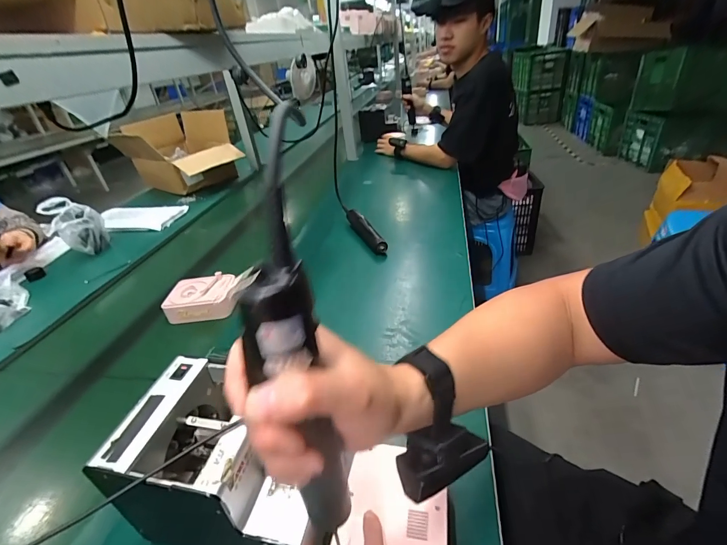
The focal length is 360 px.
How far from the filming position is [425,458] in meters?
0.260

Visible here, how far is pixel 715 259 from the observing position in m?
0.242

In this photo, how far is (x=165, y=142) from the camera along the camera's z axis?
1625 millimetres

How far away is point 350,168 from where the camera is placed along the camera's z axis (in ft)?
4.431

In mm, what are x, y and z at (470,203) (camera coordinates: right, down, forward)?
(422, -270, 1397)

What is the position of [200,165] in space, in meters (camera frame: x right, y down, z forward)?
(-0.598, -0.394, 1.304)

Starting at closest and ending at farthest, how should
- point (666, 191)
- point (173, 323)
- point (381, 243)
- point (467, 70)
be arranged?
point (173, 323) → point (381, 243) → point (467, 70) → point (666, 191)

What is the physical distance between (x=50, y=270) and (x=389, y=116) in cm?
141.0

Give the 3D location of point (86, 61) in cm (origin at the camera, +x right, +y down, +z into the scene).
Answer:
(-30.7, -23.3, 39.4)

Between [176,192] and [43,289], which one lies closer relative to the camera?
[43,289]

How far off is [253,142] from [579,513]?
1494 millimetres

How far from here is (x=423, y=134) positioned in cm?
182.8

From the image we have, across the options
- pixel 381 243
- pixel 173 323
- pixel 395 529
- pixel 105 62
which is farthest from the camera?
pixel 381 243

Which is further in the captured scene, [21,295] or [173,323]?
[21,295]

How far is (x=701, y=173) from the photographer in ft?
5.433

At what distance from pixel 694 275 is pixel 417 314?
0.417 meters

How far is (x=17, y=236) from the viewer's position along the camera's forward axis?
94.1 cm

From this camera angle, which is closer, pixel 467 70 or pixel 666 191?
pixel 467 70

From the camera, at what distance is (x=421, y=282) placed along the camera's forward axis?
0.716m

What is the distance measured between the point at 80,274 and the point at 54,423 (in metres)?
0.509

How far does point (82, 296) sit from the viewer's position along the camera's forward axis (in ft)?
2.708

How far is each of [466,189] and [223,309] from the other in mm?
1126

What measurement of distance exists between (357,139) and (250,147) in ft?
1.584
